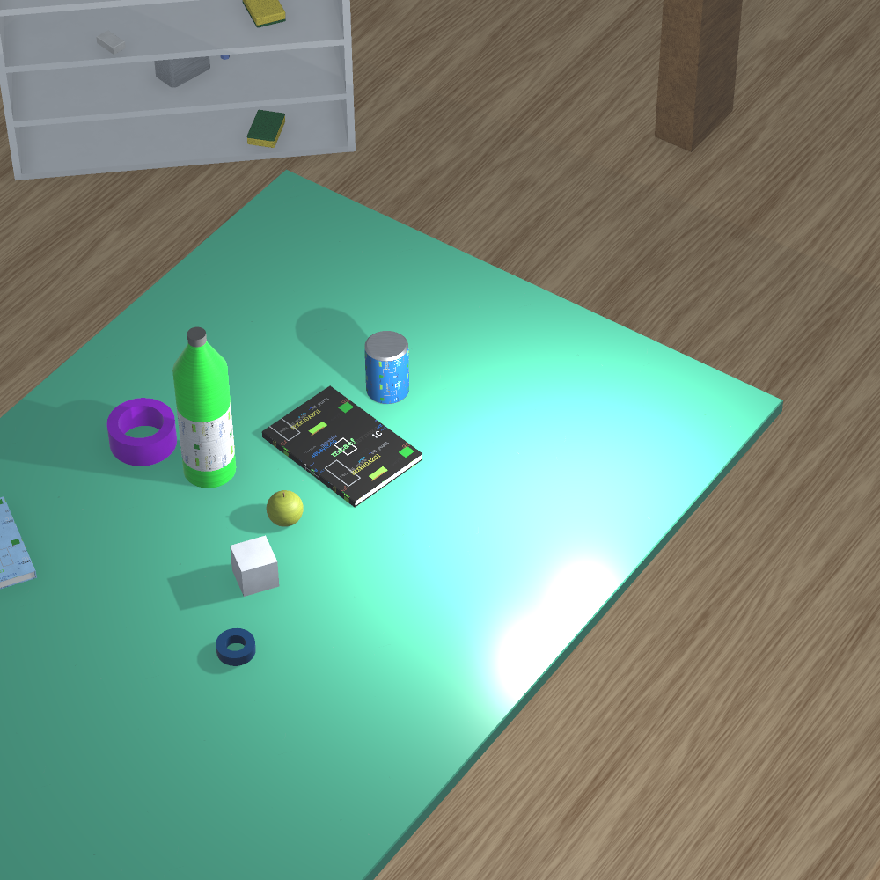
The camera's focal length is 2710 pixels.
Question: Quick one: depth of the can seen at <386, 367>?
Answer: About 4.56 metres

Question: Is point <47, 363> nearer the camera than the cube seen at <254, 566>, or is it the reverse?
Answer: The cube seen at <254, 566>

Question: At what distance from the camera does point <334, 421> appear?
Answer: About 4.58 metres

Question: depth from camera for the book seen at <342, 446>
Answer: About 4.54 metres

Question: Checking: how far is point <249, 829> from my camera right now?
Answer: About 4.01 metres

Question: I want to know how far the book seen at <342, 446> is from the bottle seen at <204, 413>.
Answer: About 0.28 metres

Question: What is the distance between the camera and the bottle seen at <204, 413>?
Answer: About 4.37 metres

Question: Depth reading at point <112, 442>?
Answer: About 4.53 metres

